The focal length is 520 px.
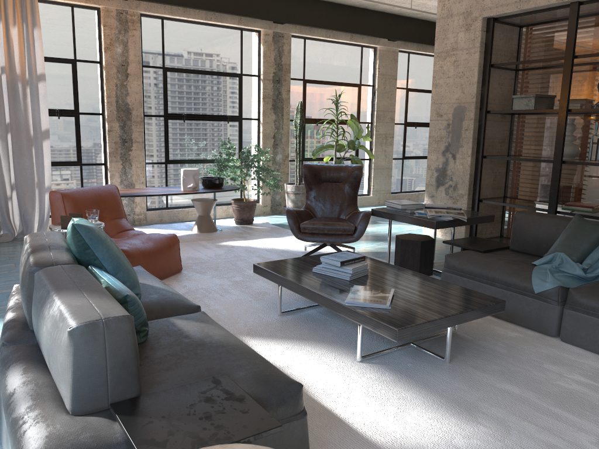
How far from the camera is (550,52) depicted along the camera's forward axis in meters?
5.85

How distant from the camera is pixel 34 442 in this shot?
154cm

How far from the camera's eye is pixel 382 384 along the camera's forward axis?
270cm

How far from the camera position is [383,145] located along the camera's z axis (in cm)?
914

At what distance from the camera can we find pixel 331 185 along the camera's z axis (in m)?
5.57

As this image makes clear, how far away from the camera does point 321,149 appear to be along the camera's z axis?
793 centimetres

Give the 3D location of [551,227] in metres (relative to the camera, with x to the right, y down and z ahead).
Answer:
(1.91, 0.02, 3.92)

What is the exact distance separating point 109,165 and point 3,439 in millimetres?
4975

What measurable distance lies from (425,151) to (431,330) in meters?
7.54

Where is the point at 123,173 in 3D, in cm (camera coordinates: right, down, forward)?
(-227, -66, 669)

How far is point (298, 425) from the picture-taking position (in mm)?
1960

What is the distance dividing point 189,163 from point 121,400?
5.77 m

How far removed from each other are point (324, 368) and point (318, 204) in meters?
2.86

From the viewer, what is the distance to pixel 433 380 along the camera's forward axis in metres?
2.73

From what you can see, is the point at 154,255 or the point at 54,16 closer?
the point at 154,255

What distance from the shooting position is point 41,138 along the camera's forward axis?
19.4 ft

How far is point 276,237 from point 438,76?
278 centimetres

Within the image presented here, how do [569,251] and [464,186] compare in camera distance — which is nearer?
[569,251]

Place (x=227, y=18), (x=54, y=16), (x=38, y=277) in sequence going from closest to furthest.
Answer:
(x=38, y=277) < (x=54, y=16) < (x=227, y=18)

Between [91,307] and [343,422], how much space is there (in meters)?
1.23

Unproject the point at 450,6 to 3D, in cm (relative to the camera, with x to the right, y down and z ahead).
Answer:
(177, -256, 609)

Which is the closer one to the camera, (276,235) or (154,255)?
(154,255)

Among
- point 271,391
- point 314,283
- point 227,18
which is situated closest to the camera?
point 271,391
